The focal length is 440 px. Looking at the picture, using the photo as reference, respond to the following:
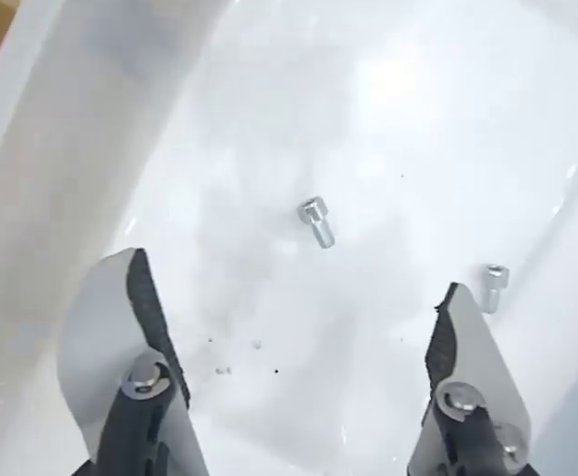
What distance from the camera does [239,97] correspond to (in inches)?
7.76

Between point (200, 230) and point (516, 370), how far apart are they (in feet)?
0.549

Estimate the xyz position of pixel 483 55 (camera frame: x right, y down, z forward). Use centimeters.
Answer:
(8.5, -8.0, 19.7)

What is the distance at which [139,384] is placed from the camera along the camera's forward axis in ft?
0.284

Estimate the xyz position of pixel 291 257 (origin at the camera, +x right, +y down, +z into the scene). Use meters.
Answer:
(0.001, 0.009, 0.202)

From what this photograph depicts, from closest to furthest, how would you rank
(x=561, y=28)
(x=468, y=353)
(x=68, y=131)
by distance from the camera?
(x=468, y=353) < (x=68, y=131) < (x=561, y=28)

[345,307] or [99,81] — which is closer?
[99,81]

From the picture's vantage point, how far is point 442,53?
0.196 metres

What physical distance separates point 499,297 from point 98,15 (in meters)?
0.192

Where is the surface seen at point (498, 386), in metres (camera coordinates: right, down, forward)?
(0.046, 0.032, 0.092)

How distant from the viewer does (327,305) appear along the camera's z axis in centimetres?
20.4

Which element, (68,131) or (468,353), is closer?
(468,353)

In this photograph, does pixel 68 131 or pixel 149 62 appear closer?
pixel 68 131

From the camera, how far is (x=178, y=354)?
0.204 metres

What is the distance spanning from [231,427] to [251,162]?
127 millimetres

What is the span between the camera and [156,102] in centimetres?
18.9

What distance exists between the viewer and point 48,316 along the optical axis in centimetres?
18.3

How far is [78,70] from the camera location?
4.97 inches

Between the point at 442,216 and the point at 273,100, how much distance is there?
9.1cm

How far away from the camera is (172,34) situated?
0.180 meters

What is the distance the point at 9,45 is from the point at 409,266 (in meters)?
0.167

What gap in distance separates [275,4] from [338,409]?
186mm

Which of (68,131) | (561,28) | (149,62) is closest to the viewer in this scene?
(68,131)
